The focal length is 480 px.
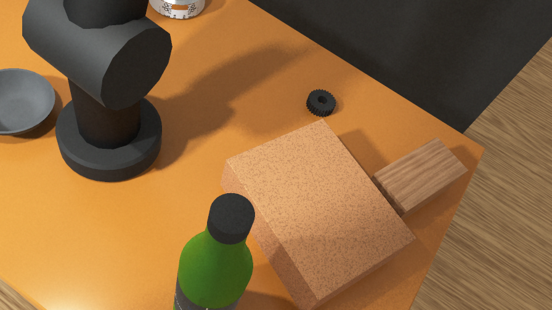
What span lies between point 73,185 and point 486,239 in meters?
1.48

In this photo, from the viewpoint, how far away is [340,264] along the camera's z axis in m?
0.50

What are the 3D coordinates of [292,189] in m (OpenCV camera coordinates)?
(0.019, 0.038, 0.539)

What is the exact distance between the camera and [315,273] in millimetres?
490

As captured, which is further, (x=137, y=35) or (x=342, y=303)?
(x=342, y=303)

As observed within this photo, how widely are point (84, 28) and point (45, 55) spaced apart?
2.24 inches

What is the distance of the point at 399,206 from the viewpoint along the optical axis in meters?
0.57

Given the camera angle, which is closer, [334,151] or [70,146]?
[70,146]

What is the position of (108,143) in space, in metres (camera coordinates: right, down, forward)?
(-0.186, -0.013, 0.535)

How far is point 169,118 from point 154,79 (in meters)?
0.15

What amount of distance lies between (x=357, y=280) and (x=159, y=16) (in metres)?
0.47

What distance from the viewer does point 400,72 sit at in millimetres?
1075

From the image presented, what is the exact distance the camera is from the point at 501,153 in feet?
6.21

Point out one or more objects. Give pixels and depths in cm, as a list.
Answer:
- gear [318,106]: 67.5 cm
- bottle [217,258]: 34.3 cm
- block [419,177]: 59.4 cm
- box [315,213]: 52.8 cm

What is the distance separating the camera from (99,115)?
49.4cm

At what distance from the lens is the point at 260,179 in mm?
536

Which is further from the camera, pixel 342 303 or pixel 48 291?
pixel 342 303

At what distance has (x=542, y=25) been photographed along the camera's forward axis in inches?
33.23
